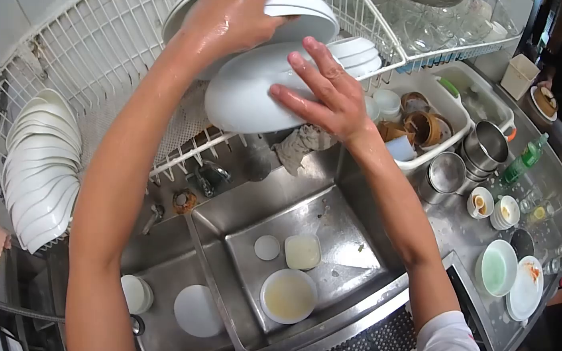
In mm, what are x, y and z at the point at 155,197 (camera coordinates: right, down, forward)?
(-452, 82, 803)

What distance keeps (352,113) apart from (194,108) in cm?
27.9

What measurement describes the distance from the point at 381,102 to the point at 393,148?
26.9cm

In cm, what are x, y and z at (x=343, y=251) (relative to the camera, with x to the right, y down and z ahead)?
(27.9, 33.8, 103.6)

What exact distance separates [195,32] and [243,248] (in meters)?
1.010

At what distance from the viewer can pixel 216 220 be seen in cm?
108.2

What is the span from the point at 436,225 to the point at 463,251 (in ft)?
0.464

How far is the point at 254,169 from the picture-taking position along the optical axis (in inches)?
32.56

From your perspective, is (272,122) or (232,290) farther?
(232,290)

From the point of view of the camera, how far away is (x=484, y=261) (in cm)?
53.4

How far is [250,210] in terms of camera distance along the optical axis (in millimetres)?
1100

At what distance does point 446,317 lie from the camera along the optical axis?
0.729 feet

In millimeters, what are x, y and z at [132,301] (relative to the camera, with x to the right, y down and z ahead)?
(-663, 573, 844)

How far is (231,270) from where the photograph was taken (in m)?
1.010

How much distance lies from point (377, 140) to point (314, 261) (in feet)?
2.629

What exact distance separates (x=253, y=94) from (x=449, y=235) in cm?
77.6

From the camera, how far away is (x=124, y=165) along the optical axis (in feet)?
0.566

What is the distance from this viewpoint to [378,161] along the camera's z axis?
32.6 cm

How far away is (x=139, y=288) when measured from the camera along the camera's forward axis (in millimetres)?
886
